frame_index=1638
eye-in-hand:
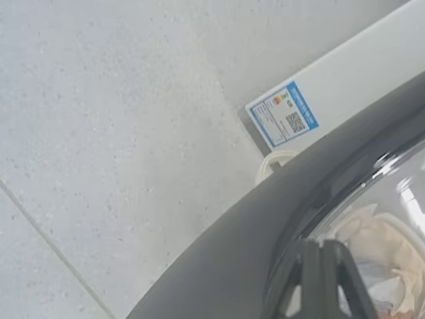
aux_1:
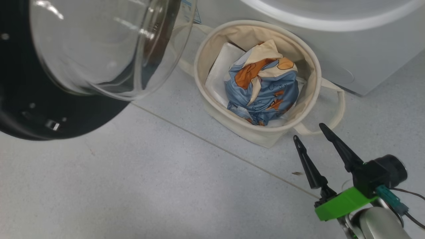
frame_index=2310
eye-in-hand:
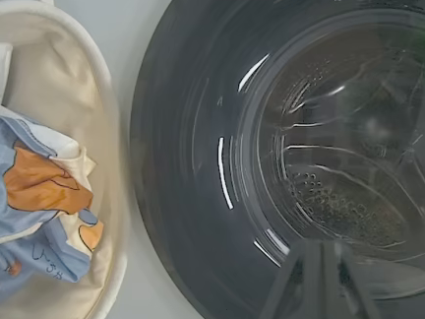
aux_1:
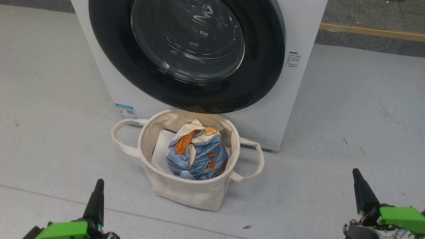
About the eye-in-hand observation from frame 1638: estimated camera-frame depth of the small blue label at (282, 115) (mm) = 670
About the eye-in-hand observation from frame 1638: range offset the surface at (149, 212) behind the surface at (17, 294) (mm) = 112
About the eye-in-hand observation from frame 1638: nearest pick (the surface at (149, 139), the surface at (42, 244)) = surface at (42, 244)
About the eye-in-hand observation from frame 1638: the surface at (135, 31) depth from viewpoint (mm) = 790
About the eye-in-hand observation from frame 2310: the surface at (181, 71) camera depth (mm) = 511
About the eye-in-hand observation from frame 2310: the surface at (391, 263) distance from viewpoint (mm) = 507
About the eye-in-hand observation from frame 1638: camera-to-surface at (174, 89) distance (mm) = 793
